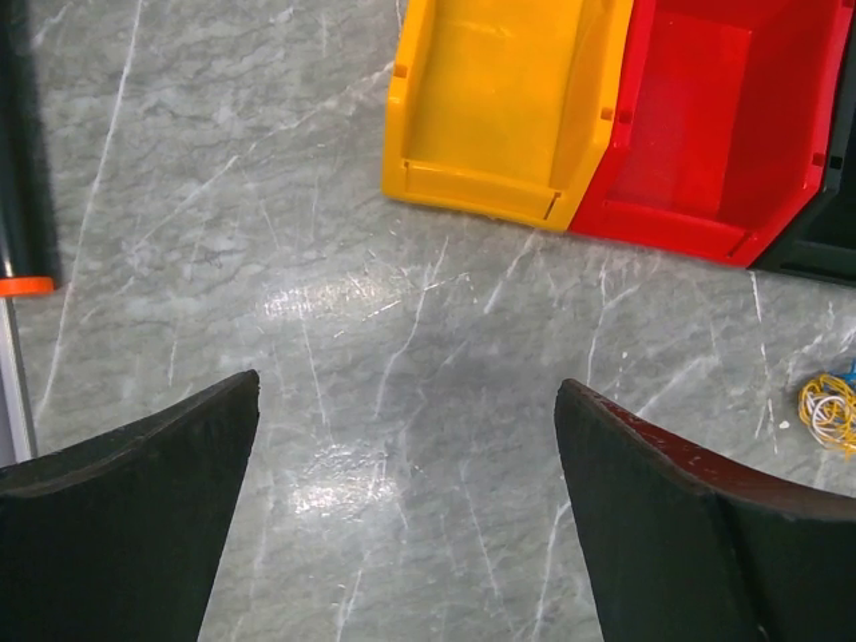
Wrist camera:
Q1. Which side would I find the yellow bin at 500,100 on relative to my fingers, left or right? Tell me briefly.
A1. With the gripper as reference, the yellow bin at 500,100 sits to the right.

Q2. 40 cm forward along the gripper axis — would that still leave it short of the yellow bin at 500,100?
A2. No

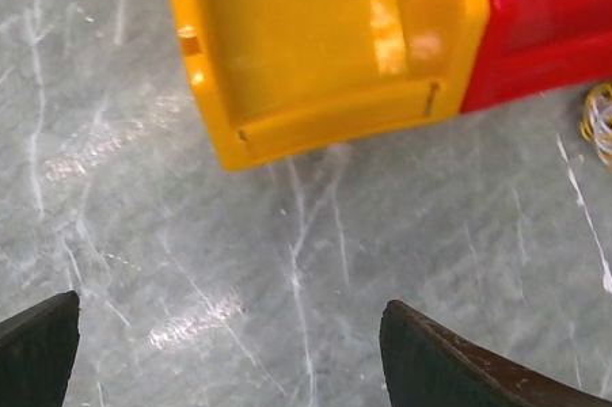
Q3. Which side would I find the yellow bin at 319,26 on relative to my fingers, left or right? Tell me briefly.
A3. With the gripper as reference, the yellow bin at 319,26 sits to the right.

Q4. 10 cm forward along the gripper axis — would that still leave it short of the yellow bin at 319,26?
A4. Yes

